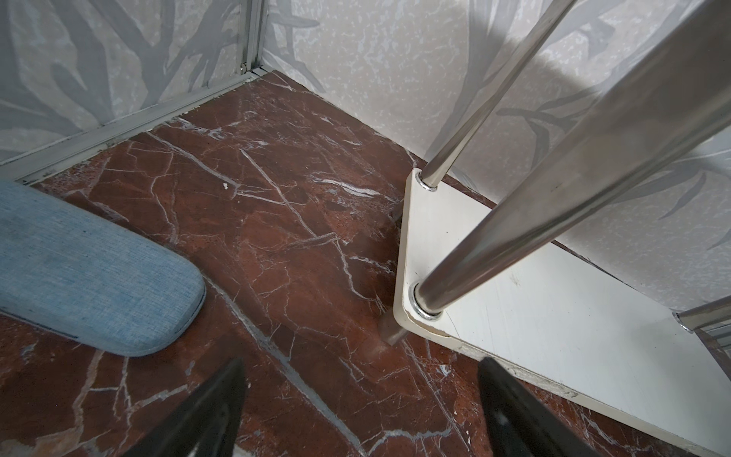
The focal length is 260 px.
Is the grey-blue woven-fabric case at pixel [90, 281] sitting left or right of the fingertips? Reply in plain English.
That's left.

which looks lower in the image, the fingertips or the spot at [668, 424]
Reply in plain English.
In the image, the spot at [668, 424] appears lower than the fingertips.

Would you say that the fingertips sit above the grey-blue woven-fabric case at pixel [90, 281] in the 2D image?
No.

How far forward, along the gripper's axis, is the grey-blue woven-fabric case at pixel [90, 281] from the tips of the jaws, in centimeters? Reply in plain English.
Estimated 6cm.

